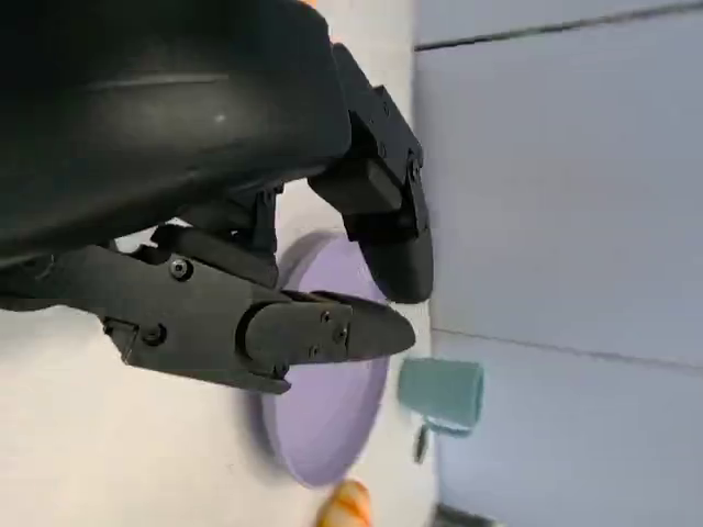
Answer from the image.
Comparing the plate at pixel (330,429) and the surface at (676,270), the smaller distance from the camera belongs to the plate at pixel (330,429).
Of the surface at (194,466) and the surface at (6,325), the shallower in depth is the surface at (6,325).
The surface at (438,206) is at a depth of 23.2 inches.
The depth of the surface at (153,413) is 8.2 inches.
A straight line from the surface at (6,325) to the plate at pixel (330,429) would be 10.7 inches long.
